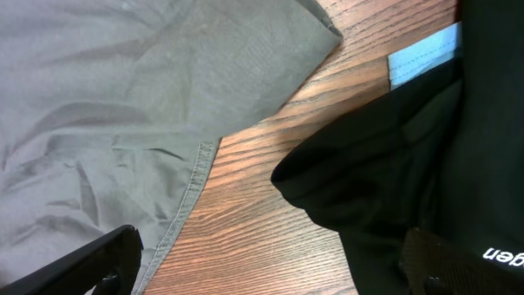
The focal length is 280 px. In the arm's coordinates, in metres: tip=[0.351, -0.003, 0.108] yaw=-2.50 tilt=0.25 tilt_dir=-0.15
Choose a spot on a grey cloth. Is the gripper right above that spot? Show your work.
Grey cloth: at (146, 66)
Where the gripper would land: (298, 152)
Error right in the image: about -0.120 m
Error up in the image: about 0.056 m
Image right, in the arm's axes = (cos(yaw), sin(yaw)) = (cos(-2.50), sin(-2.50)) = (-0.801, -0.598)
Image up, in the arm's axes = (-sin(yaw), cos(yaw)) = (0.598, -0.801)
Move = error right * image right + error up * image up = -0.120 * (-0.801, -0.598) + 0.056 * (0.598, -0.801) = (0.130, 0.027) m
Target = tip + move = (0.351, -0.003) + (0.130, 0.027) = (0.481, 0.024) m
Length of the move = sqrt(0.130^2 + 0.027^2) = 0.133 m
Lined up (within 0.02 m)? 0.133 >= 0.02, so no
